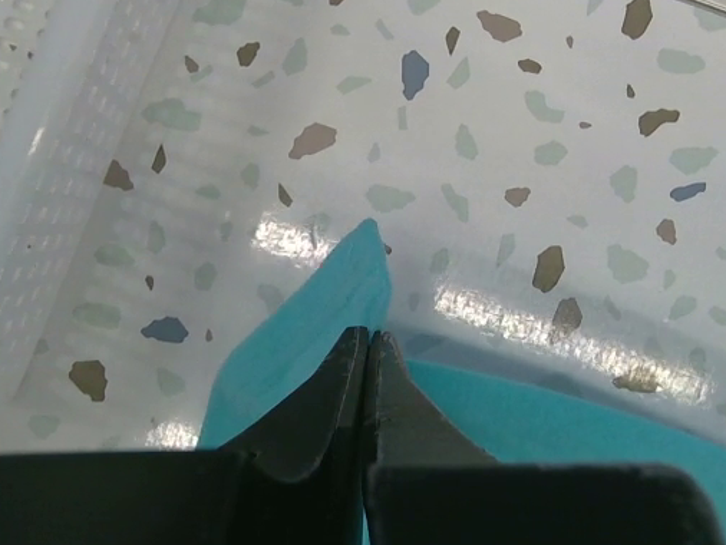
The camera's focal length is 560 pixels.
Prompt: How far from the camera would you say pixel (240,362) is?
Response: It's about 244 mm away.

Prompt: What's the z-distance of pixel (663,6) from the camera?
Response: The camera is 234 mm from pixel (663,6).

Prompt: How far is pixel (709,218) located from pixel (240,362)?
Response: My estimate is 212 mm.

